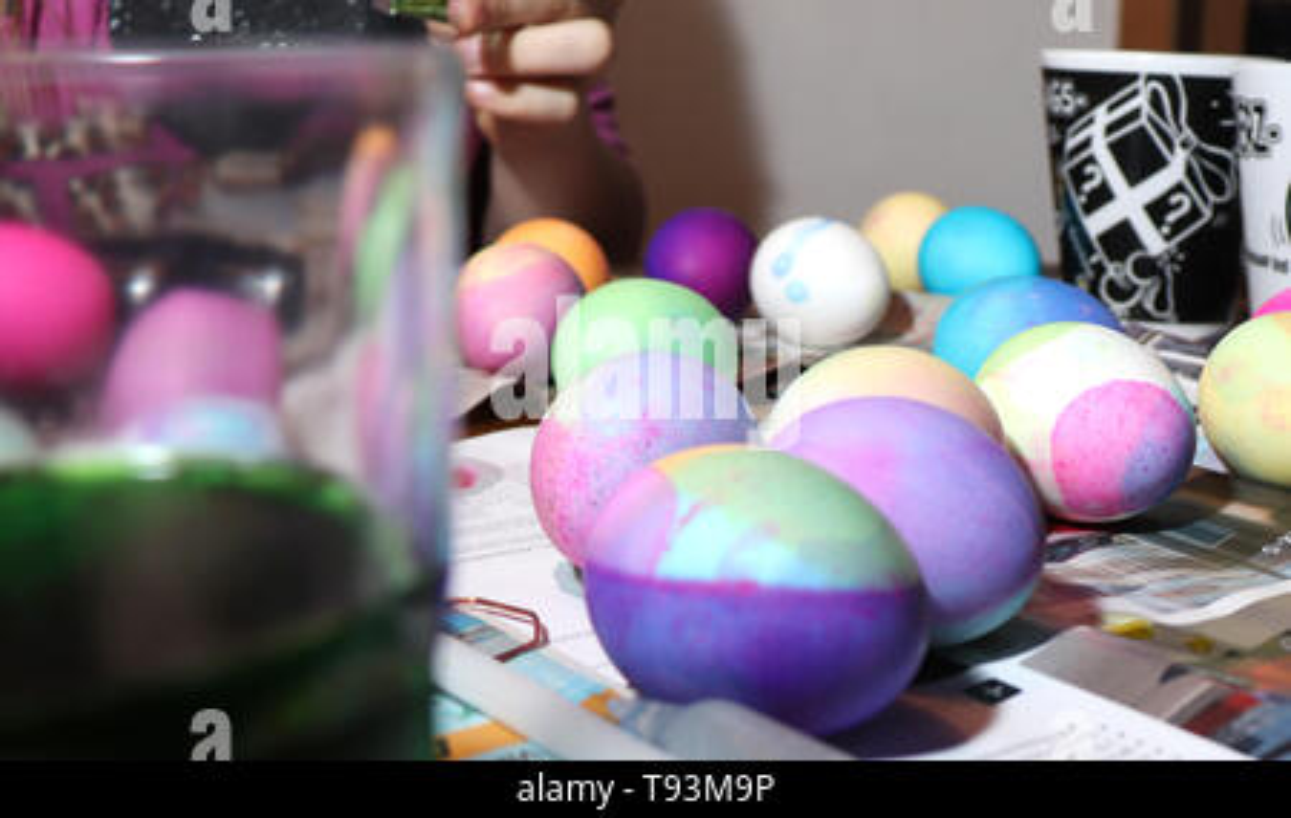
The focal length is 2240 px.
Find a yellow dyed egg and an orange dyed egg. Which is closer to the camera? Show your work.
Yellow dyed egg: pixel (885, 386), depth ≈ 49.6 cm
Orange dyed egg: pixel (563, 248), depth ≈ 69.1 cm
Compare the depths: 49.6 < 69.1
Closer to the camera: yellow dyed egg
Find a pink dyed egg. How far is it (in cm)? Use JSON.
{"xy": [623, 434], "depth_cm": 47.7}
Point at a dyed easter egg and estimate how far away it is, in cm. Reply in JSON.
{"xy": [755, 589], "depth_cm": 40.1}
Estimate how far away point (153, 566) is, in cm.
31.1
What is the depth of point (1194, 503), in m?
0.533
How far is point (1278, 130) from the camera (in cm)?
61.8
